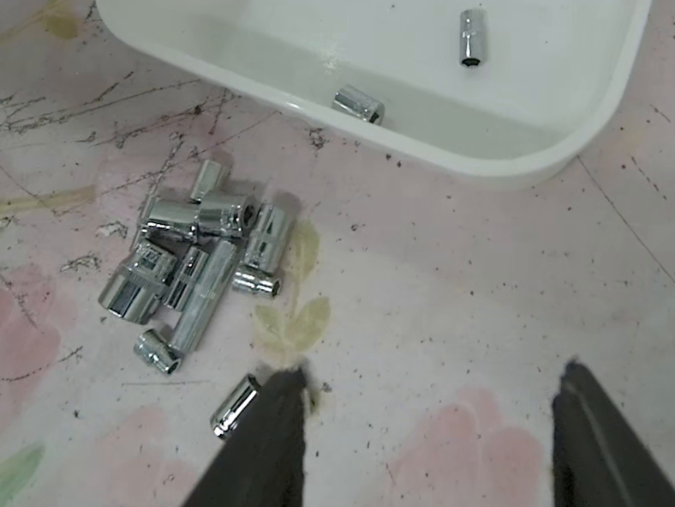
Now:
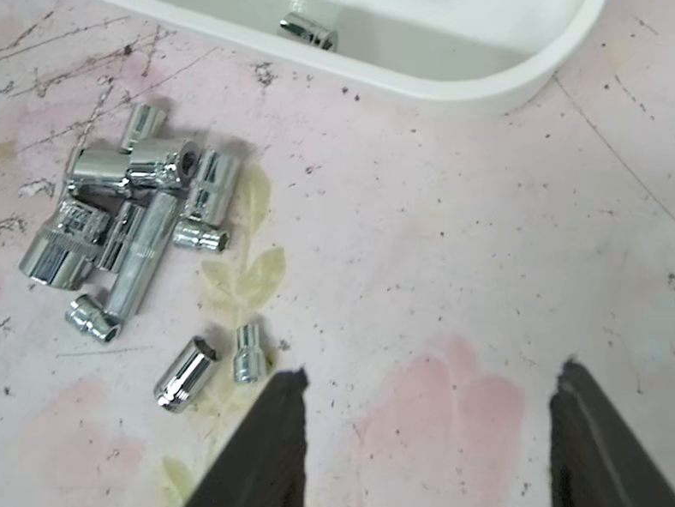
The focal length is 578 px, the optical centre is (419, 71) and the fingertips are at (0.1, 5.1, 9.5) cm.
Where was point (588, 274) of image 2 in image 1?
[603, 338]
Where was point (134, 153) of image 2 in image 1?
[202, 204]
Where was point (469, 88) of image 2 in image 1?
[500, 164]
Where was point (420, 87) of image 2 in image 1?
[455, 160]
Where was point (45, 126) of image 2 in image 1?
[122, 174]
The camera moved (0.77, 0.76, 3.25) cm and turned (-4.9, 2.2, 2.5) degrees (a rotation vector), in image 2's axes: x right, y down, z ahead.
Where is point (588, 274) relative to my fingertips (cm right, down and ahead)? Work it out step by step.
Same point in image 1: (603, 338)
Lens distortion: small
Corrected for the turn = (603, 338) rotated by (4.9, -2.2, -2.5) degrees = (583, 270)
Disparity in x = 583 − 588 = -5 px, too small to triangulate
Estimated depth ≈ 21.0 cm
Right of the camera ≈ 6.2 cm
Down from the camera ≈ 6.9 cm
Offset = (right, down, depth) − fingertips = (6.2, 6.9, 21.0) − (0.1, 5.1, 9.5) = (6.1, 1.8, 11.5) cm
Between the fingers? no
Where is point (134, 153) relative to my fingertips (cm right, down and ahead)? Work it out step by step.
Same point in image 1: (202, 204)
Lens distortion: small
Corrected for the turn = (202, 204) rotated by (4.9, -2.2, -2.5) degrees = (185, 164)
Disparity in x = 185 − 134 = 51 px
Pixels from centre = 185 − 419 = -234 px
Depth = (focal length × move right − pixels from centre × move ahead) ÷ disparity = (578 × 0.77 − (-234) × 3.25) ÷ 51 = (445.06 − (-760.5)) ÷ 51 = 1205.56 ÷ 51 = 23.6 cm
Right of the camera ≈ -11.6 cm
Down from the camera ≈ 3.1 cm
Offset = (right, down, depth) − fingertips = (-11.6, 3.1, 23.6) − (0.1, 5.1, 9.5) = (-11.7, -2.0, 14.1) cm
Between the fingers? no
